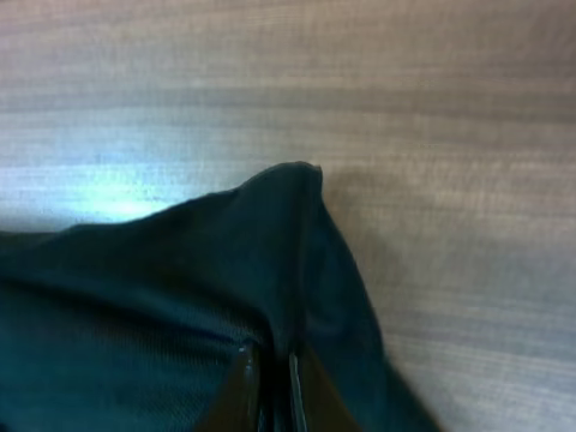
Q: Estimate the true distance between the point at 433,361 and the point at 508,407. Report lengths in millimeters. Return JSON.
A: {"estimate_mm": 41}
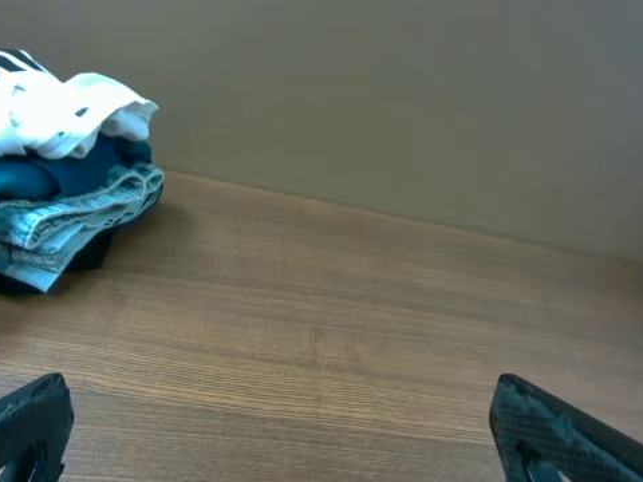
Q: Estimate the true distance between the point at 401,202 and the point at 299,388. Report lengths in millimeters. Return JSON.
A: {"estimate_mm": 395}
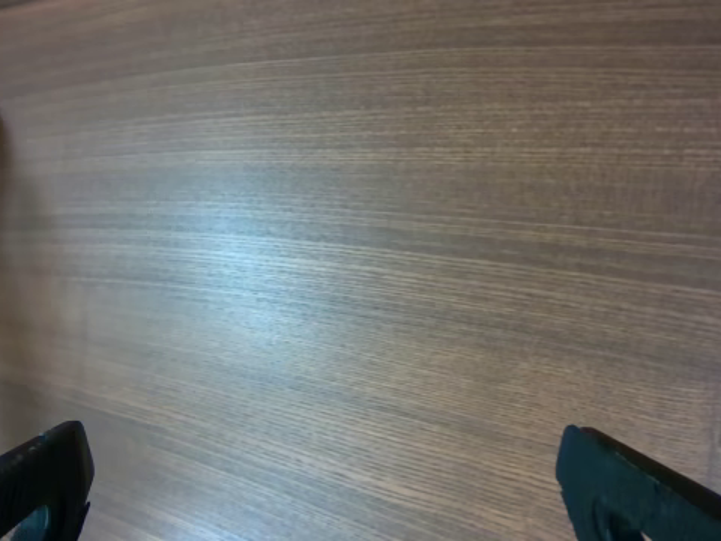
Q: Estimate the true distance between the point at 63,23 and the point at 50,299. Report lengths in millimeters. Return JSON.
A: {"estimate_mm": 274}
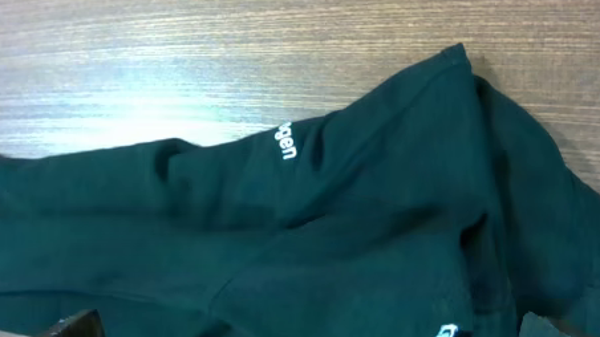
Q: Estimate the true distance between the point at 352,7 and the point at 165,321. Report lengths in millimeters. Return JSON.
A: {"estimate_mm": 258}
